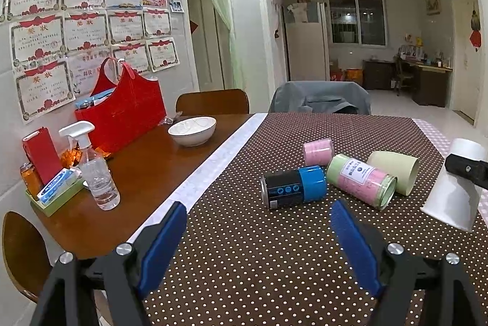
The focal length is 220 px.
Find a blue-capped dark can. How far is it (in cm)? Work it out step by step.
Position in the image: (305, 184)
Edges: (261, 192), (326, 181)
Size in pixels = √((326 - 261)² + (192 - 181)²) = 66 px
Actual size ≈ 11.6 cm
Distance from the camera = focal length · actual size / size in pixels = 220 · 11.6 / 66 = 38.7 cm
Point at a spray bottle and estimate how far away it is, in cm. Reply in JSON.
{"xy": [93, 166], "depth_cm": 39.9}
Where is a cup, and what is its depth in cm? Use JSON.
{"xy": [403, 166], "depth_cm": 35.5}
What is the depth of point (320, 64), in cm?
359.6
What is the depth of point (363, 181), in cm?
35.8
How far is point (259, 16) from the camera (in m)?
2.163
